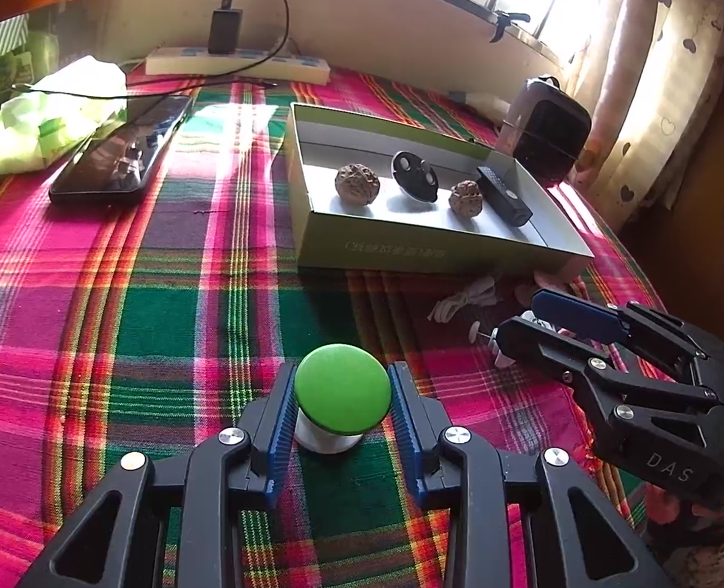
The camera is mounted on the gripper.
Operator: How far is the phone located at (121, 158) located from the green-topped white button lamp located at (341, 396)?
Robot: around 224 mm
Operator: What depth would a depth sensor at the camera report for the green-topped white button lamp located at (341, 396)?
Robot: around 101 mm
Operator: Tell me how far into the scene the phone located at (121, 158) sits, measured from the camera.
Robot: around 179 mm
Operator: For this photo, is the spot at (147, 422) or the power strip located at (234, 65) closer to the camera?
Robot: the spot at (147, 422)
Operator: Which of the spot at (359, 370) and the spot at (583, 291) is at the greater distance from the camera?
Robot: the spot at (583, 291)
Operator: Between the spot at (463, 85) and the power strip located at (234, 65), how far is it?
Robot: around 443 mm
